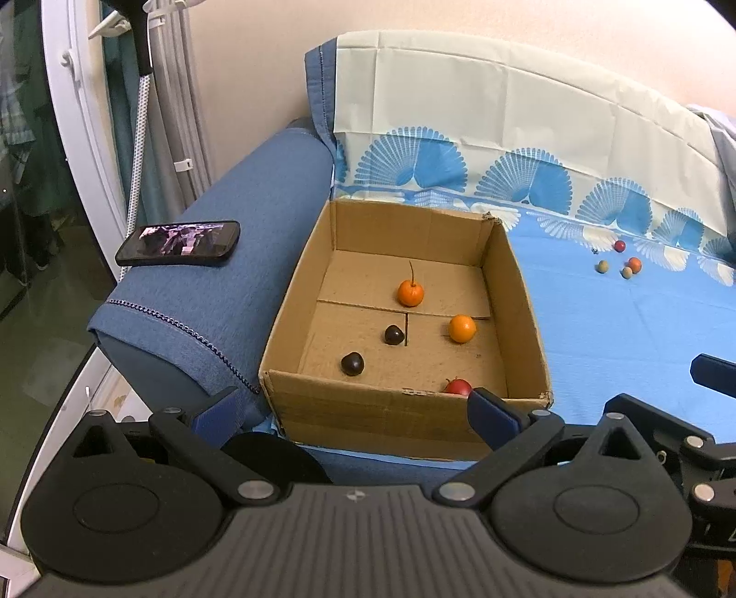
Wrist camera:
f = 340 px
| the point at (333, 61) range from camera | 65 cm |
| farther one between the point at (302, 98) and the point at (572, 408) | the point at (302, 98) |
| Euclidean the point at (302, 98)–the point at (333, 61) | 24 cm |
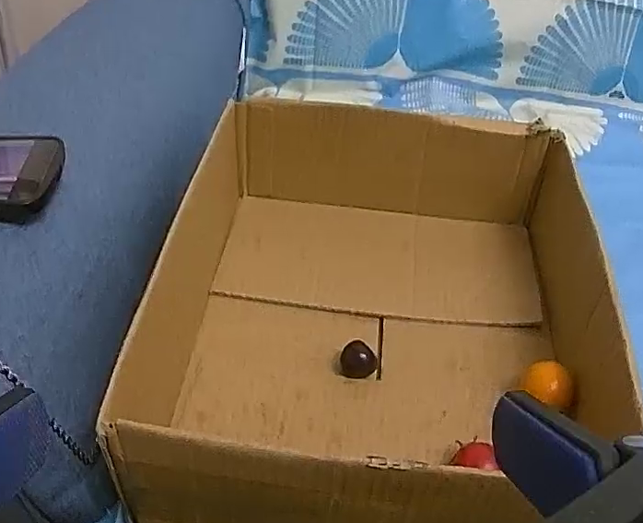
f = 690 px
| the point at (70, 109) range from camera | 49 cm |
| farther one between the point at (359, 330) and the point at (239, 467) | the point at (359, 330) |
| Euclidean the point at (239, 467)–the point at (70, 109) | 32 cm |
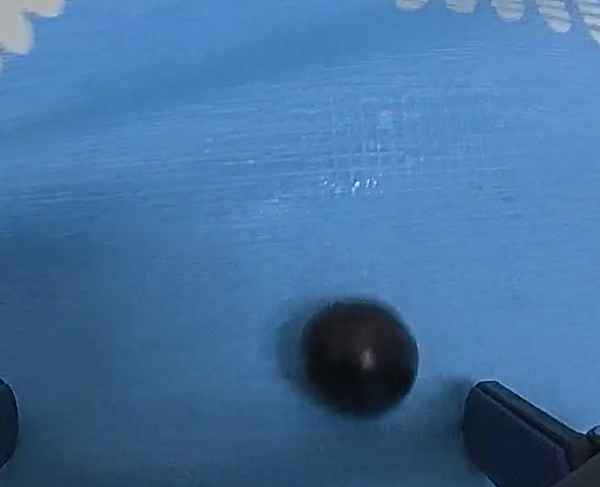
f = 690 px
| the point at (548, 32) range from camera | 20 cm |
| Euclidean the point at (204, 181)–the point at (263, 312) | 4 cm |
